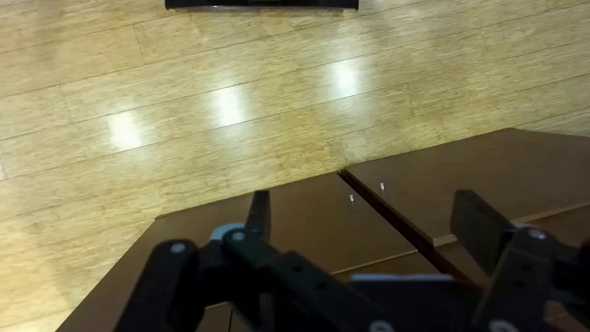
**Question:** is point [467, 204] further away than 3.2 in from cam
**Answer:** Yes

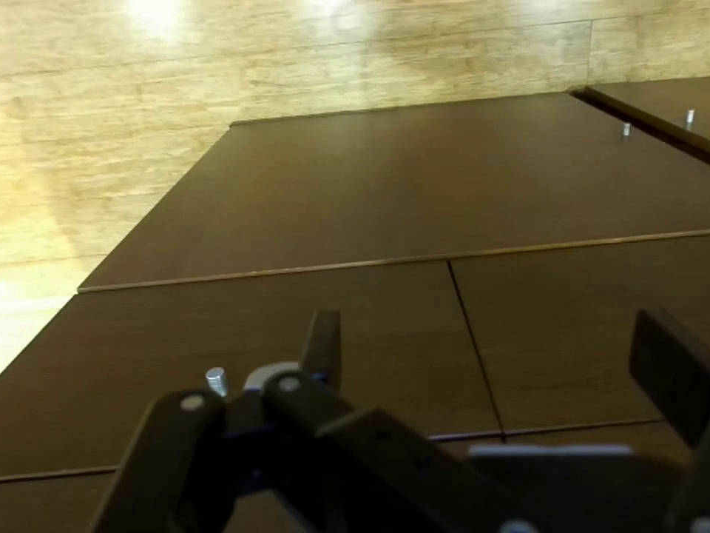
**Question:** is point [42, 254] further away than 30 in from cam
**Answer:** Yes

